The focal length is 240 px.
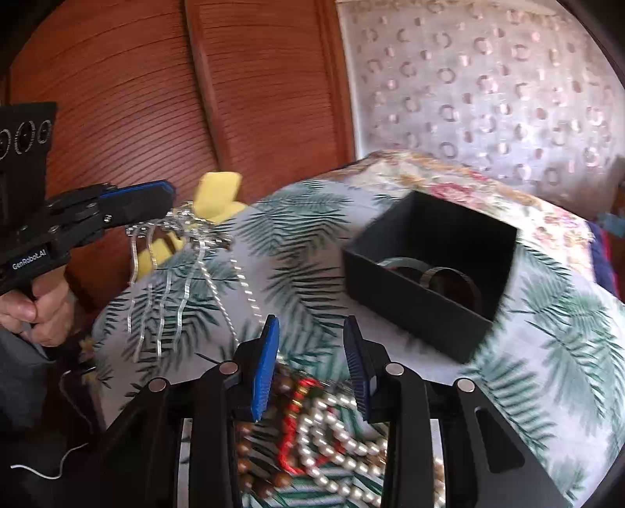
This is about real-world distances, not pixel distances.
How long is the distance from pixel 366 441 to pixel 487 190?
124.0cm

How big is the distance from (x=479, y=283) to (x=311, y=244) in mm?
199

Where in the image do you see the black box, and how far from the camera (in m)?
[426, 274], 0.195 m

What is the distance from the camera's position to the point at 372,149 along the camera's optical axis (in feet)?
6.877

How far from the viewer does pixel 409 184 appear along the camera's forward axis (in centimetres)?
100.5

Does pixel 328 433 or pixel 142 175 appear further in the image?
pixel 142 175

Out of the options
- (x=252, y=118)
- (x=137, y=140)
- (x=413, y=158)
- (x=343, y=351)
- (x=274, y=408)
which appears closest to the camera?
(x=274, y=408)

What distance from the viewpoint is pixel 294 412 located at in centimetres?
13.3

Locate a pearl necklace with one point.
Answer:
[336,438]

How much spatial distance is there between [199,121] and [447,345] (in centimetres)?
94.7

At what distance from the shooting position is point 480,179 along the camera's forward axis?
995 millimetres

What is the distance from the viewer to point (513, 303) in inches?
6.73

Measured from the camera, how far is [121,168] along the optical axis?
0.562 meters

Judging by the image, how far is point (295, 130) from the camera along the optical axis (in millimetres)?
999

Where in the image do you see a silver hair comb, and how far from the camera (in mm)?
(185, 223), 128 mm

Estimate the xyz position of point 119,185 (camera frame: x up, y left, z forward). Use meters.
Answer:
(0.262, 0.639, 0.578)

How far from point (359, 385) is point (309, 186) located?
0.398 m

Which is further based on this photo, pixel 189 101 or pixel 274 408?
pixel 189 101

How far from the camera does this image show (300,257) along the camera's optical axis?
277 mm

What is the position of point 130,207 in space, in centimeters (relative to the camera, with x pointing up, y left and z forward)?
(3.1, 9.9, 10.2)

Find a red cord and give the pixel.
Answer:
(291, 438)
